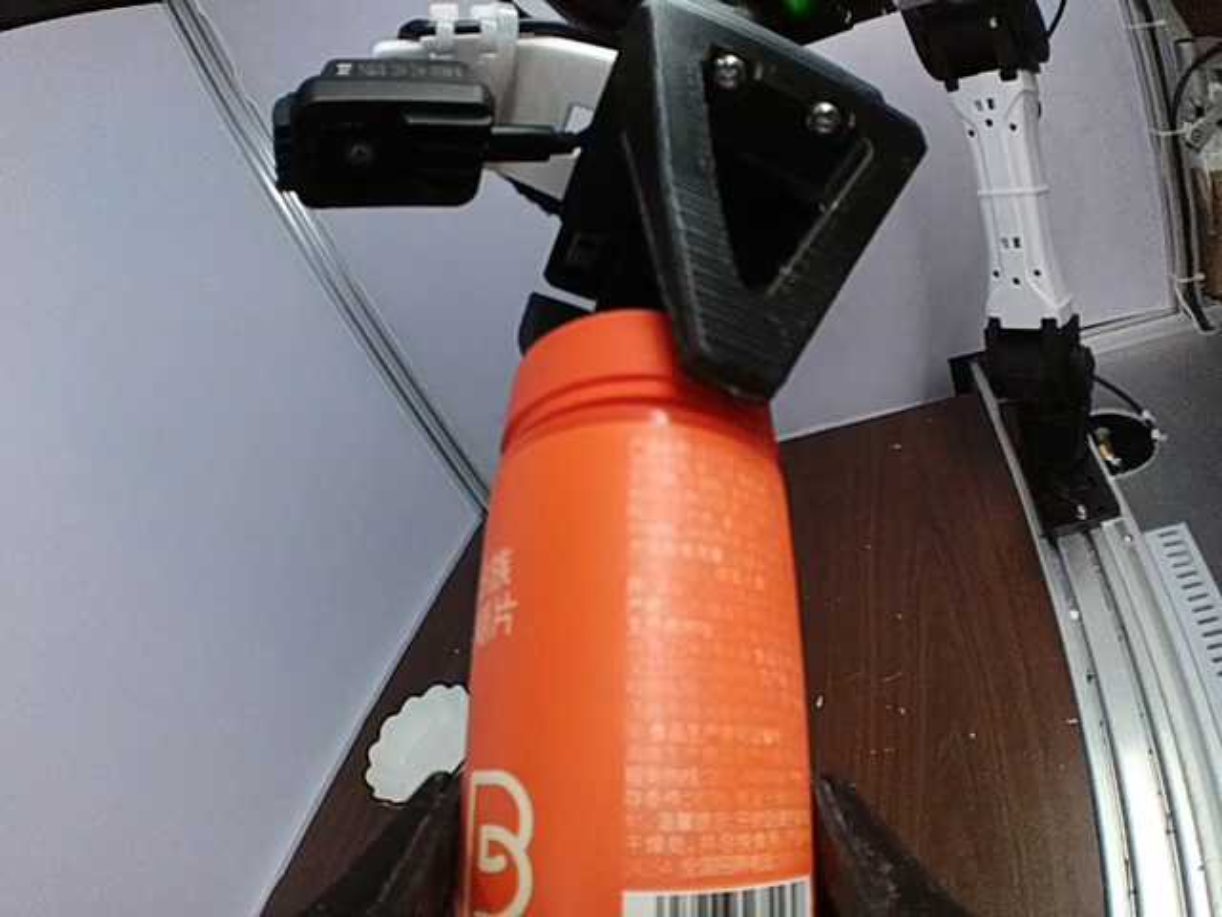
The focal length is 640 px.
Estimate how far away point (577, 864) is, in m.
0.06
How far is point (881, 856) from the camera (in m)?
0.07
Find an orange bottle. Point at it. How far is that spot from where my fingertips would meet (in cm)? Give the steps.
Where the fingertips would meet: pixel (635, 810), depth ≈ 9.3 cm
Orange bottle: pixel (638, 784), depth ≈ 6.8 cm
Forward = object depth − fingertip depth = 6.8 − 9.3 = -2.5 cm
Right of the fingertips ≈ 0.0 cm
Down from the fingertips ≈ -1.8 cm
Total distance = √(forward² + right² + down²) = √((-2.5)² + 0.0² + (-1.8)²) = 3.1 cm
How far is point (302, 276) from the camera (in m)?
0.79
